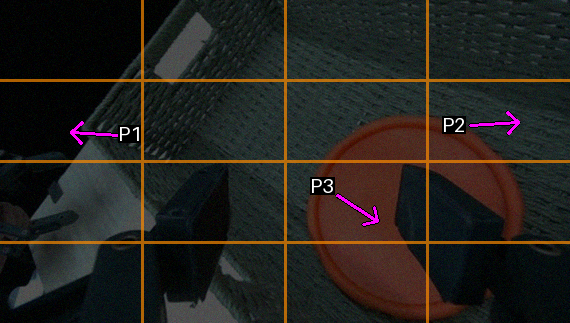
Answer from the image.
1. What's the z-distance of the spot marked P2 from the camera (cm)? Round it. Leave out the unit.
22
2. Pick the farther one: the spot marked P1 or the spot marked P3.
spot marked P1
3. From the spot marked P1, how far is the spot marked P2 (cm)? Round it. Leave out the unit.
78
